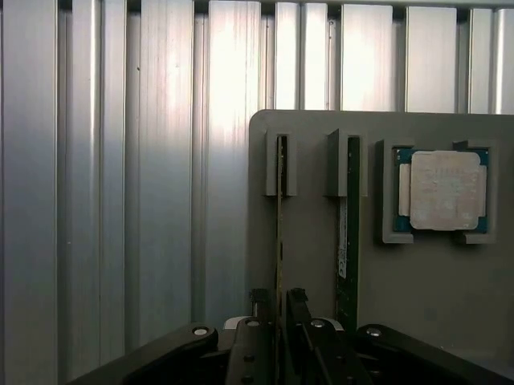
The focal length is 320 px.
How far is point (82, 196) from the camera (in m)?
0.186
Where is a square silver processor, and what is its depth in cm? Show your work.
Pixel: (446, 192)
Edge pixels: (447, 151), (447, 230)
Size in the image = 230 - 151 = 79 px
Real size ≈ 4.3 cm
Distance from the camera = focal length · real size / size in the image = 320 · 4.3 / 79 = 17.4 cm
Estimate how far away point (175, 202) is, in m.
0.187
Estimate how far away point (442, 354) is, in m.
0.085
